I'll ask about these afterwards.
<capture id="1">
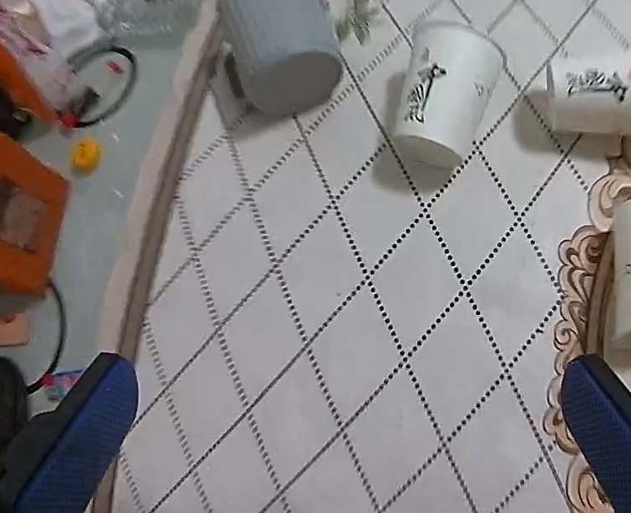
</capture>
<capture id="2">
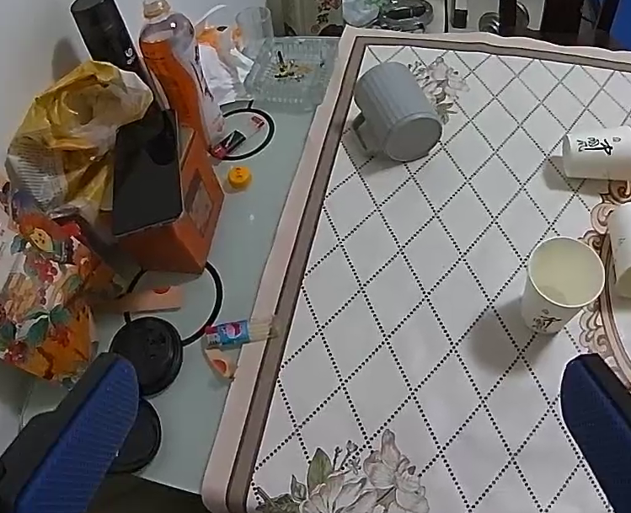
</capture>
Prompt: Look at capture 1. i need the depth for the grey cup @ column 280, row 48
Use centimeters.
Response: 34.5 cm

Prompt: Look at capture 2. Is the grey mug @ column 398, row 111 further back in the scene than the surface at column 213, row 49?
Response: No

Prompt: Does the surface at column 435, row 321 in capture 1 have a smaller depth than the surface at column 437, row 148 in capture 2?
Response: Yes

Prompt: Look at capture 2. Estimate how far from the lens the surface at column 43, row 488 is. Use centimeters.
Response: 7.4 cm

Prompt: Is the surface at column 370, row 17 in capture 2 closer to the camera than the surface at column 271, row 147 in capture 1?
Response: No

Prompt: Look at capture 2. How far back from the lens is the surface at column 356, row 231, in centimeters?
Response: 58.8 cm

